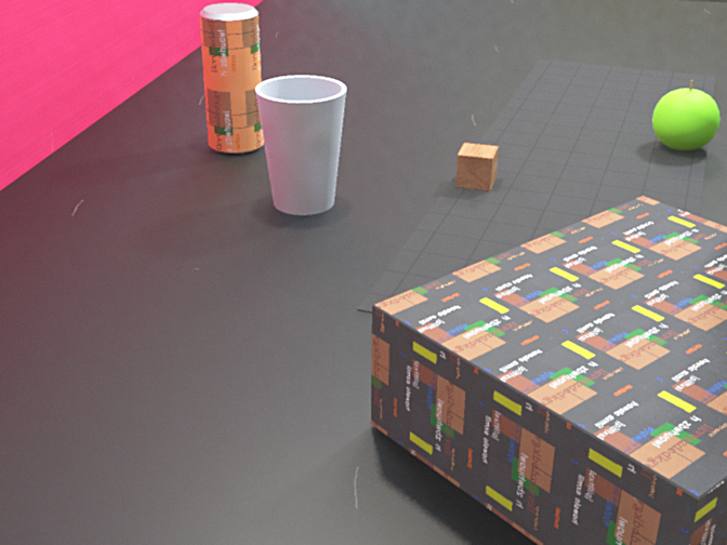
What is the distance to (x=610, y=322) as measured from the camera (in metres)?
0.505

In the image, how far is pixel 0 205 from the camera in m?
0.829

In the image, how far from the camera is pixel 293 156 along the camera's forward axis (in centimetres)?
78.7

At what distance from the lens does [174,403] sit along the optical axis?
57.6 centimetres

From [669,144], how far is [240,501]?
62.1 cm

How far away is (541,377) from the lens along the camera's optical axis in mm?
459

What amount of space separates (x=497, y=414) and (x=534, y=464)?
0.096 feet

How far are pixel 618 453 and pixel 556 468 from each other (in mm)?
41

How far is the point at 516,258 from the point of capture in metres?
0.570

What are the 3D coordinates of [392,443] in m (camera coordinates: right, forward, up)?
(0.016, 0.543, -0.095)

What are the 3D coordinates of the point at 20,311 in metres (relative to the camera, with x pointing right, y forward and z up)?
(-0.233, 0.671, -0.027)

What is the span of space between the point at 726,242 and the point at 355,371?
240 millimetres

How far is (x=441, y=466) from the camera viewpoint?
51.4 centimetres

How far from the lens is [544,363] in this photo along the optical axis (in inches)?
18.50

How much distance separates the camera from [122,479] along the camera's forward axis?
516 millimetres

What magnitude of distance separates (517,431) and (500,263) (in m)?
0.134

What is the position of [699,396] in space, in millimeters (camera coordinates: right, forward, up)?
(154, 446, -57)
